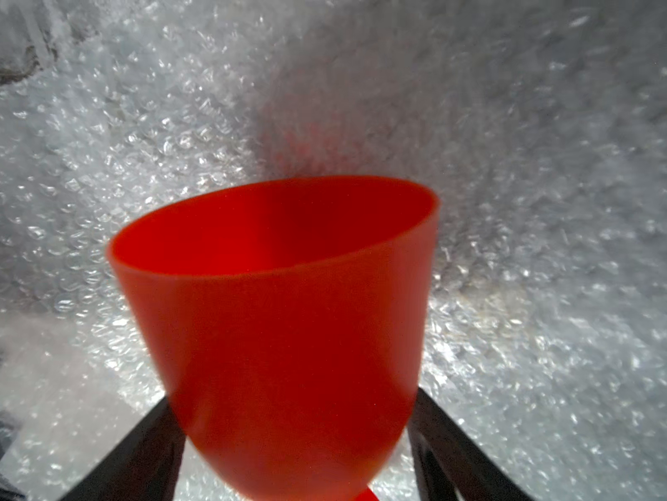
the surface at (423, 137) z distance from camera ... 10.9 centimetres
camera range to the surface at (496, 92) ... 10.2 centimetres
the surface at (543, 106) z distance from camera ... 10.1 centimetres
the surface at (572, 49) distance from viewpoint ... 9.6 centimetres
